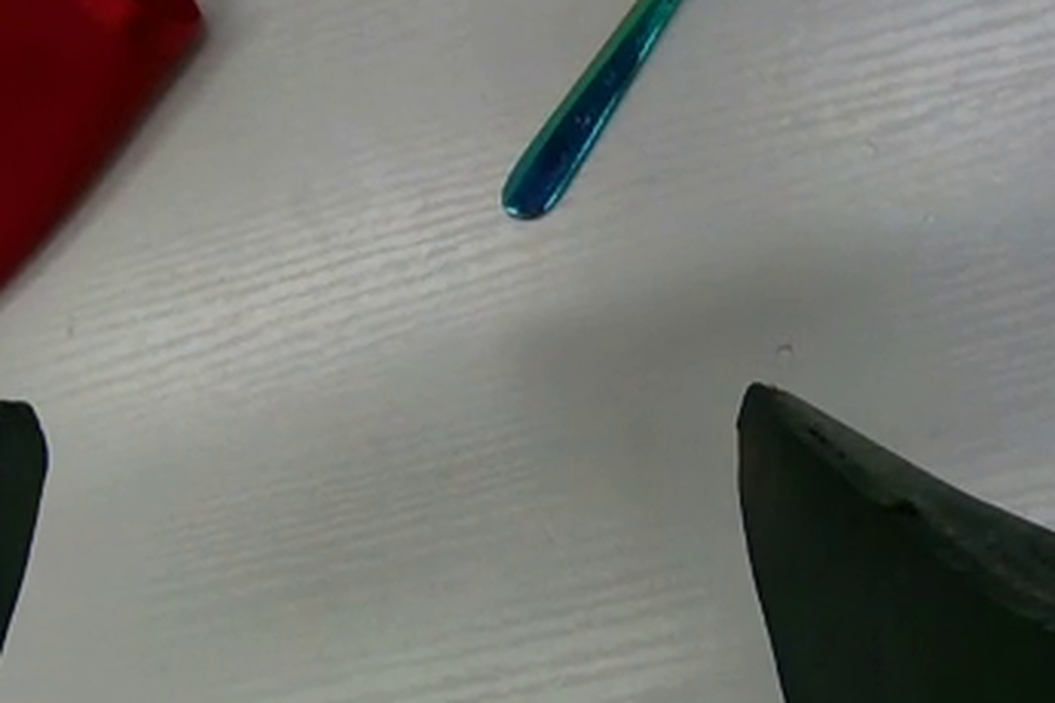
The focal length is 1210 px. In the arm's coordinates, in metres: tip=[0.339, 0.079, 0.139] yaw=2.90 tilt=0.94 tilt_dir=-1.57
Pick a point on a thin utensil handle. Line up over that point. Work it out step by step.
Thin utensil handle: at (561, 151)
Where the gripper would land: (571, 370)
Gap right in the picture ≈ -0.001 m
Gap up in the picture ≈ 0.046 m
Picture right, in the arm's axes = (cos(yaw), sin(yaw)) = (cos(2.90), sin(2.90)) = (-0.971, 0.239)
Picture up, in the arm's axes = (-sin(yaw), cos(yaw)) = (-0.239, -0.971)
Move = gap right × picture right + gap up × picture up = -0.001 × (-0.971, 0.239) + 0.046 × (-0.239, -0.971) = (-0.010, -0.045) m
New position = tip + move = (0.339, 0.079) + (-0.010, -0.045) = (0.329, 0.034) m
Distance to move = √((-0.010)² + (-0.045)²) = 0.046 m
Lined up to begin with (within 0.02 m)? 0.046 ≥ 0.02, so no
